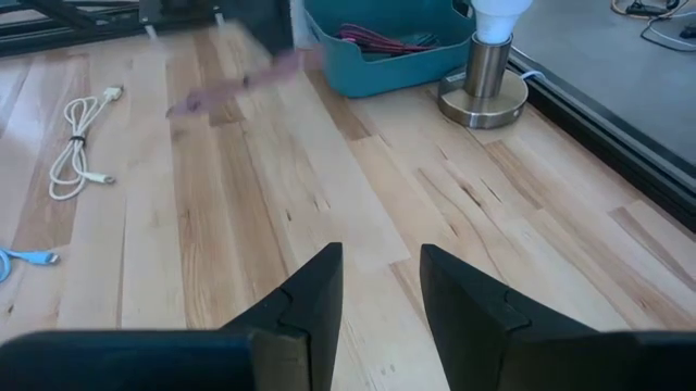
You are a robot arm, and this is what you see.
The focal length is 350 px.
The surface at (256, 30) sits 24.5 cm from the camera.
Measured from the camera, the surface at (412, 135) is 38.1 cm away.
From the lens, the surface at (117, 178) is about 34.6 cm away.
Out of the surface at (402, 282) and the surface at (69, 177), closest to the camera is the surface at (402, 282).
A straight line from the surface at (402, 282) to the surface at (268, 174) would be 16.8 cm long.
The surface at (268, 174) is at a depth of 34.7 cm.
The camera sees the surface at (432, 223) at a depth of 30.5 cm.
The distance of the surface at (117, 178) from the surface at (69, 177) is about 5.0 cm.
